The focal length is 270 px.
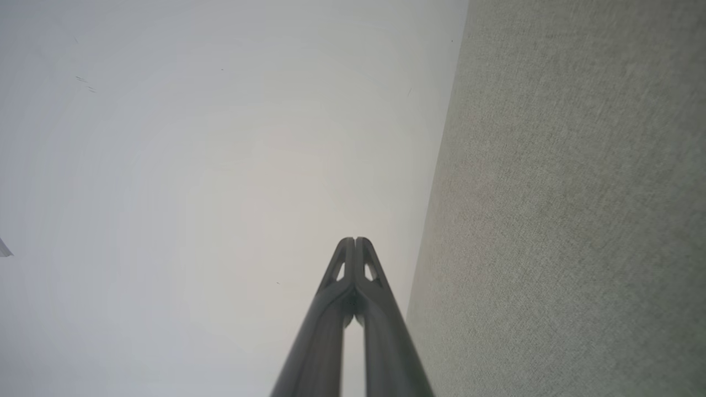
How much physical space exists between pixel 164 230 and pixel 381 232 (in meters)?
0.482

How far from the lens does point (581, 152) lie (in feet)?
0.438

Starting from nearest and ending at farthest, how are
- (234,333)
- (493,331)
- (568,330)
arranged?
1. (568,330)
2. (493,331)
3. (234,333)

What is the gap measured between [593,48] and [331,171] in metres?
0.489

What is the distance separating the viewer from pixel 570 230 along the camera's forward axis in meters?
0.140

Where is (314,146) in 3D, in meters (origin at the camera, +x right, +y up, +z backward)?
(-0.078, 0.151, -0.564)

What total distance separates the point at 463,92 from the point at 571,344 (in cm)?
22.8

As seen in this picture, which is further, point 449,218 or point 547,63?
point 449,218

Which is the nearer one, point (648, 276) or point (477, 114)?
point (648, 276)

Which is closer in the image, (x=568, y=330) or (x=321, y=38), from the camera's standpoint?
(x=568, y=330)

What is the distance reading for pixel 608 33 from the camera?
0.117 meters

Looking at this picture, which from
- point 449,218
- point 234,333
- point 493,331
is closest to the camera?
point 493,331

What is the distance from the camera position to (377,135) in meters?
0.561

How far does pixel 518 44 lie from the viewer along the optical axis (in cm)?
17.9

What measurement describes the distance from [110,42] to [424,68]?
0.556 meters

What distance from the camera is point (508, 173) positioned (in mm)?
189

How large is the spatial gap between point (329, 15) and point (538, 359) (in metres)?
0.561

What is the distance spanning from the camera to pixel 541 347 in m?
0.159

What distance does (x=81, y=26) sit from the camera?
42.5cm

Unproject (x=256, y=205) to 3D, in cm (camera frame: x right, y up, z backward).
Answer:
(-20.8, 3.1, -59.4)

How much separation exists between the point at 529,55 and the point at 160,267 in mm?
747

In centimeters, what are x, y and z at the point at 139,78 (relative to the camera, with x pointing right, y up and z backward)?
(-38.0, 25.3, -47.4)

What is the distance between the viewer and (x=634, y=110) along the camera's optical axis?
4.26 inches
